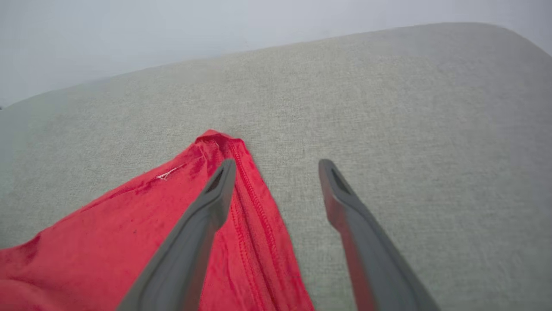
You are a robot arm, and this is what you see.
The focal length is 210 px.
1. I want to know how far the spot at (x=221, y=84) is from the camera.
approx. 294 millimeters
2. From this vantage point, how far off is the spot at (x=61, y=62)?
approx. 569 millimeters
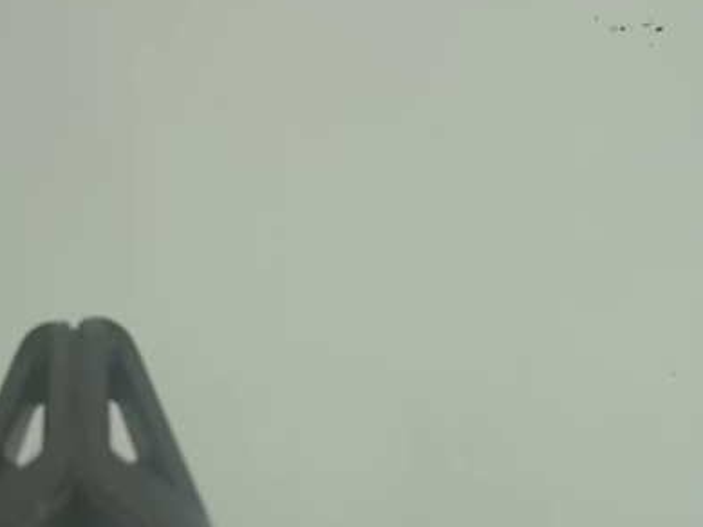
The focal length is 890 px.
3. I want to know how far the spot at (x=338, y=203) is from the camera.
approx. 682 millimeters
4. From this vantage point, how far off is the spot at (x=344, y=408)?
approx. 796 millimeters
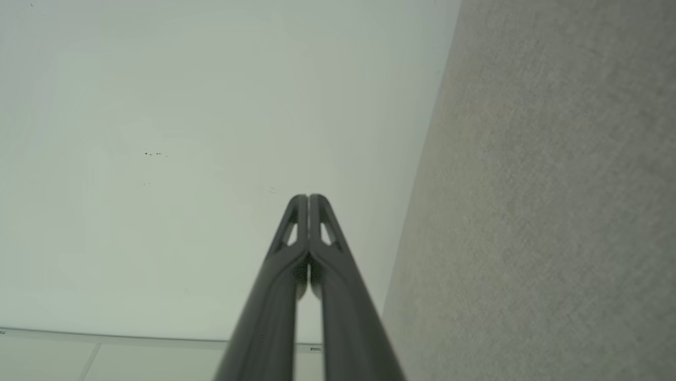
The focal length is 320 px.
5. I want to know how far the spot at (x=619, y=169) is from the camera.
approx. 156 millimeters
6. From this vantage point, how far off is the spot at (x=465, y=39)?
approx. 309 millimeters
